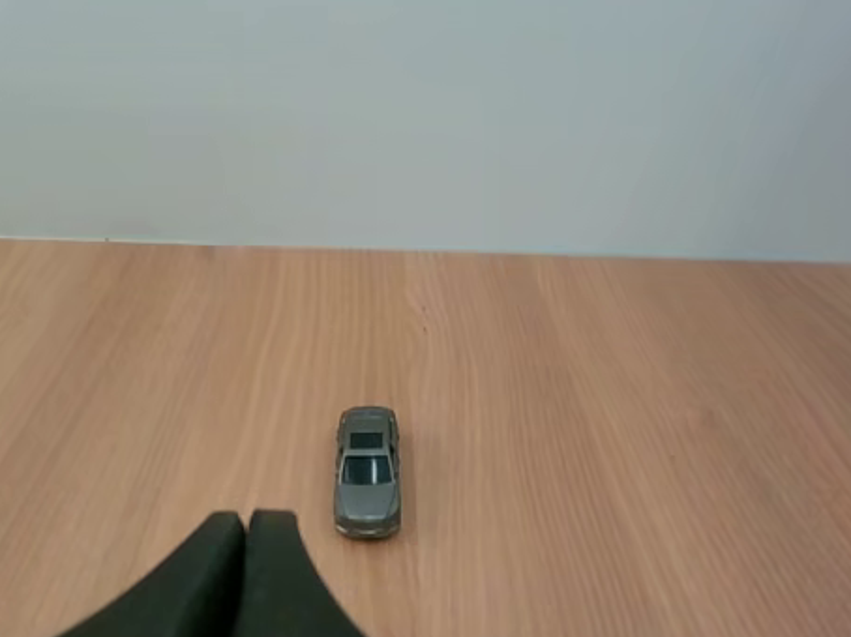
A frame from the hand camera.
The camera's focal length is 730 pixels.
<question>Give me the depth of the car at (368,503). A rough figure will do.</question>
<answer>28 centimeters</answer>
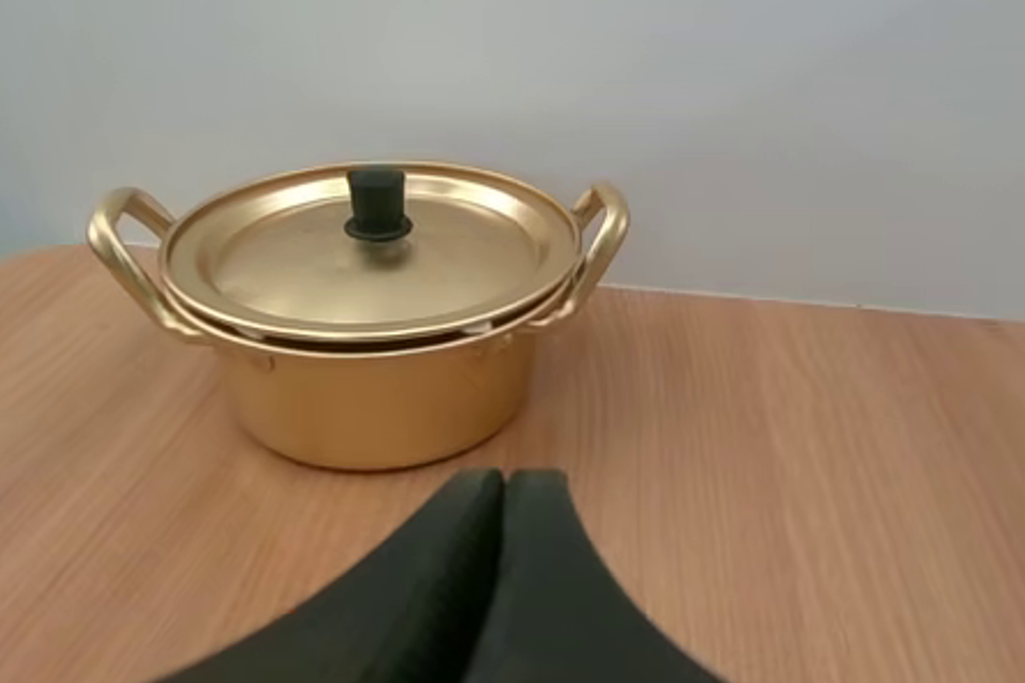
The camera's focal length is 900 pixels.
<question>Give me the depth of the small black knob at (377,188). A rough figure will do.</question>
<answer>35 centimeters</answer>
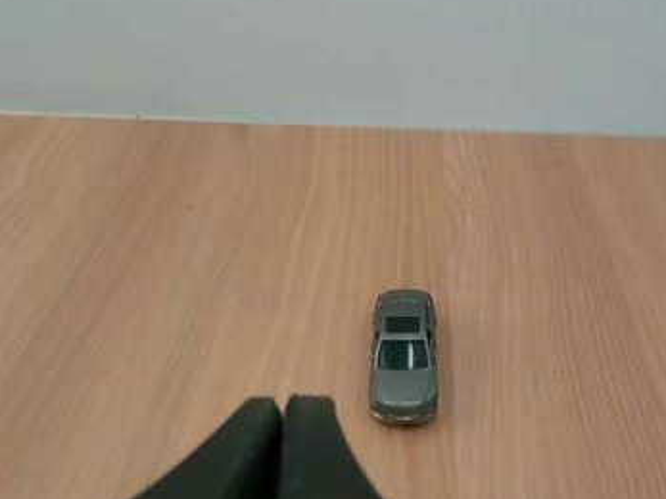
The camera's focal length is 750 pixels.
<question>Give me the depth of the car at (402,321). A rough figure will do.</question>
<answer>30 centimeters</answer>
